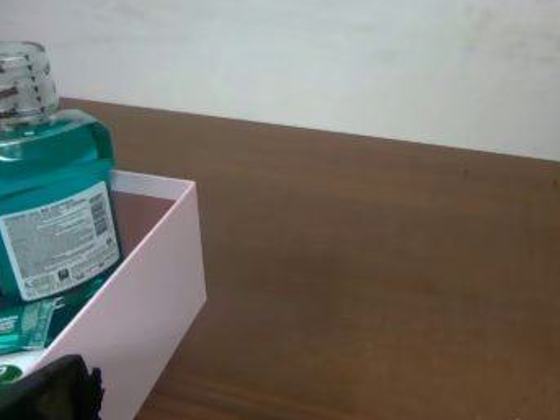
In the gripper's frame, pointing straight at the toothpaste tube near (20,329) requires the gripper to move down.
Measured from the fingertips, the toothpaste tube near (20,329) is 257 millimetres away.
